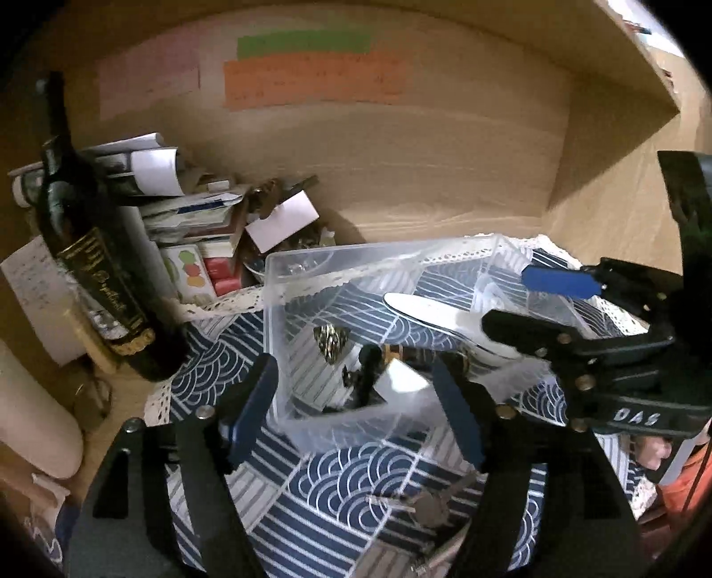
In this photo, of pixel column 398, row 230 and pixel column 323, row 190, the one closer to the camera is pixel column 323, row 190.
From where the picture was taken, pixel column 410, row 330 is about 11 in away.
From the viewpoint of this photo, pixel column 406, row 502 is 6 in away.
In the real scene, pixel column 398, row 230 and pixel column 409, row 496 are separated by 13 in, point to point.
Pixel column 581, row 230 appears at a camera distance of 13 in.
Depth-wise, of pixel column 409, row 496 and pixel column 240, row 71, the nearer is pixel column 409, row 496.
The distance of pixel column 581, row 230 from pixel column 323, row 190 is about 17 in.
